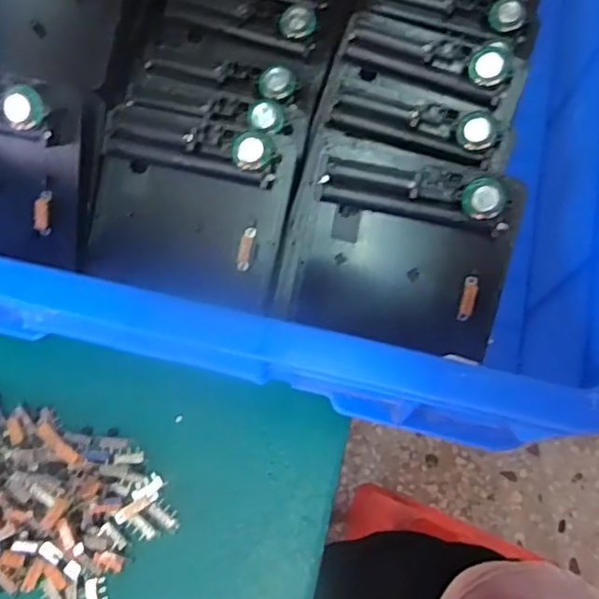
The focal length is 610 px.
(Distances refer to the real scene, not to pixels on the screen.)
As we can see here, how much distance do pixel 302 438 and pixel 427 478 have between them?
0.795 meters

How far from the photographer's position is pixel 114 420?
0.359 metres

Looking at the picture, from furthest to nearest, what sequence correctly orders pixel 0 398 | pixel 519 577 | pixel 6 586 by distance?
pixel 519 577
pixel 0 398
pixel 6 586

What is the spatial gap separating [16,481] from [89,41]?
9.73 inches

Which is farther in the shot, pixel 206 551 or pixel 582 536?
pixel 582 536

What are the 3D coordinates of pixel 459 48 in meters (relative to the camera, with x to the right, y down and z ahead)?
(0.093, -0.146, 0.358)

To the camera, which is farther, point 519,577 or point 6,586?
point 519,577

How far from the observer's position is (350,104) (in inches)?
13.88

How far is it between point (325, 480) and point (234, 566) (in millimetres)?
67

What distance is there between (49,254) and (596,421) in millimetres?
290

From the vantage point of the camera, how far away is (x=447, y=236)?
13.14 inches

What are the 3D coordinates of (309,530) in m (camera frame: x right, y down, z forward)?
(0.005, 0.126, 0.335)

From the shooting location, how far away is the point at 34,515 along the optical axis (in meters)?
0.326

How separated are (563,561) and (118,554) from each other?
0.945 metres

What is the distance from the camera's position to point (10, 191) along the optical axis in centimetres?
34.1

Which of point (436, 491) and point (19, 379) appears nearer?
point (19, 379)

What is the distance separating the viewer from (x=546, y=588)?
1.406 feet

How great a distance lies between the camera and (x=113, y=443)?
35.1 cm

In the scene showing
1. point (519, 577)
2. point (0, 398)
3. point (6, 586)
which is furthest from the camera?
point (519, 577)

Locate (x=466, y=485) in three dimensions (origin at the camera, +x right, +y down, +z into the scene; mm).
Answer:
(294, 326, 1077)

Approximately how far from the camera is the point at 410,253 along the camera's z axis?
341 mm

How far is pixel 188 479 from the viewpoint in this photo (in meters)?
0.347
